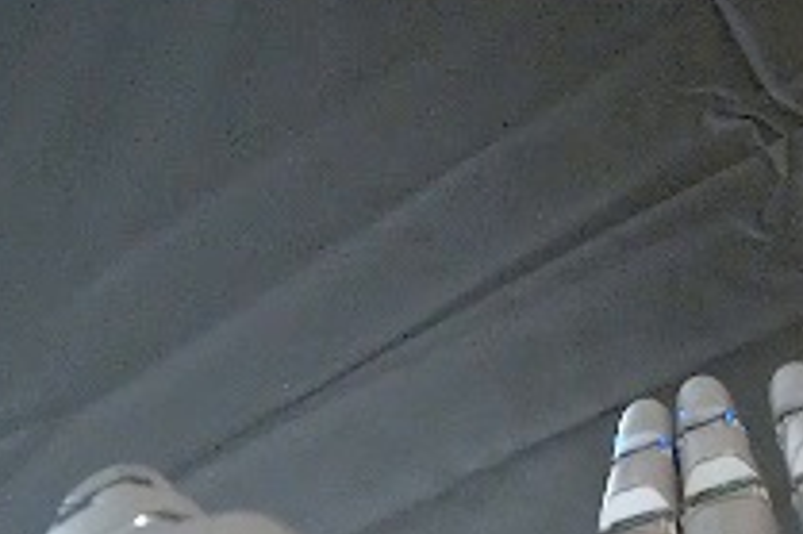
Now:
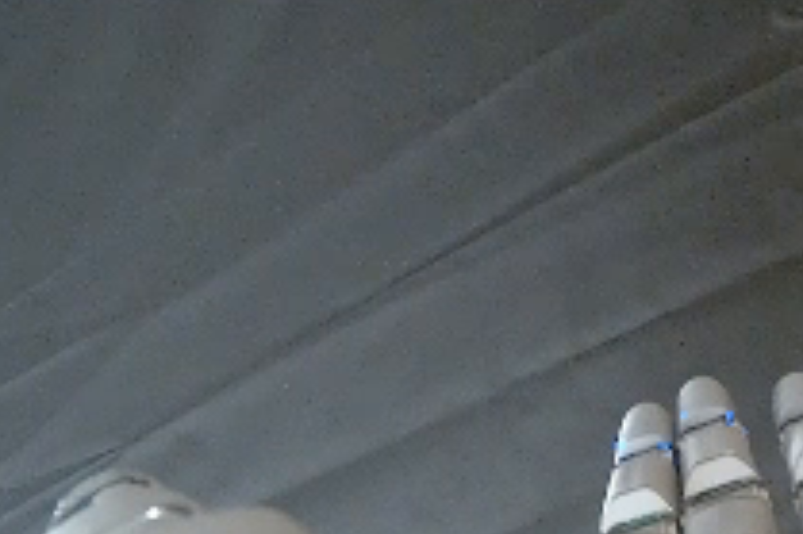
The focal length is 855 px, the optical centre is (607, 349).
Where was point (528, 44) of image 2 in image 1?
[466, 136]
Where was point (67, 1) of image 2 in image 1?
out of view
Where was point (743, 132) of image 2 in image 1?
[681, 229]
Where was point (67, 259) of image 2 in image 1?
out of view
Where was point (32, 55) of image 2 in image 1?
out of view
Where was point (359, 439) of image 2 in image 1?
out of view
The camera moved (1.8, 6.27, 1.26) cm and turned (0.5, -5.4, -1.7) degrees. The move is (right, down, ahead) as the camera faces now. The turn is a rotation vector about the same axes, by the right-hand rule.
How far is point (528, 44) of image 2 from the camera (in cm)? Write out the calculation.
In image 1: (466, 136)
Lens distortion: small, but non-square pixels can throw off triangulation
Depth by eye ~ 60.8 cm
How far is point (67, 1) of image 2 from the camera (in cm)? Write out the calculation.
In image 1: out of view, so can't triangulate
Depth by eye ~ 73.4 cm
